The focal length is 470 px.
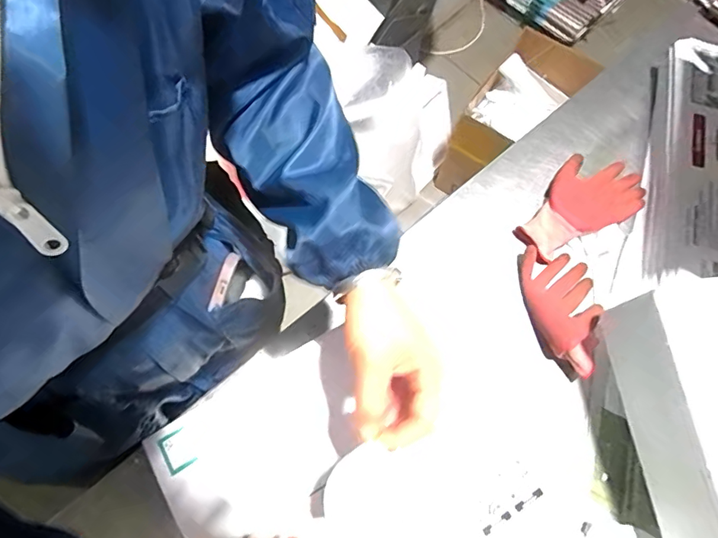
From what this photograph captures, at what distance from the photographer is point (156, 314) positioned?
0.401 m

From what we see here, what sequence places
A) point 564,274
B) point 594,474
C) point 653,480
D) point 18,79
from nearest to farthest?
point 18,79
point 653,480
point 594,474
point 564,274

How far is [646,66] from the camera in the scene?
2.499 ft

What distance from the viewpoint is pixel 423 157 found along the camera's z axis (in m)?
1.454

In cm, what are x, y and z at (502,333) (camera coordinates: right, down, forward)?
(20.1, 9.0, 66.0)

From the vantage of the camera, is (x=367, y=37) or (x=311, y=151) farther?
(x=367, y=37)

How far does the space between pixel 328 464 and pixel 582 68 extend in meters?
1.176

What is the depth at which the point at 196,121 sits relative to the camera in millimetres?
293

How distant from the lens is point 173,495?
41.3 centimetres

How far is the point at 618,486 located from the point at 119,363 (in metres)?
0.565

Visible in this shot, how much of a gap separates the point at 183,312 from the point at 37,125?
28.5cm

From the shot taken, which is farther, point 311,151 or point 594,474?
point 594,474

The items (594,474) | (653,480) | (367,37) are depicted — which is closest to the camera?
(653,480)

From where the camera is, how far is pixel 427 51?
167.0 cm

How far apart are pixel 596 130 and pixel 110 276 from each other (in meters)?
0.734

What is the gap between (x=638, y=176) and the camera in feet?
2.266

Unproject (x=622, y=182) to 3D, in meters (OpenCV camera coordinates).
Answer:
(0.383, -0.126, 0.688)

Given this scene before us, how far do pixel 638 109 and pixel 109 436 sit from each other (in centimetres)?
83.9

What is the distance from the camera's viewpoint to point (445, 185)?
146.7cm

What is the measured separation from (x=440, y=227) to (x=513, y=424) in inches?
11.56

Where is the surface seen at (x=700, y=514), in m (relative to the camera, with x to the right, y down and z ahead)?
(0.311, 0.223, 0.430)

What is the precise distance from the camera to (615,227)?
66.3cm

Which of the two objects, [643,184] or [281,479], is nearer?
[281,479]
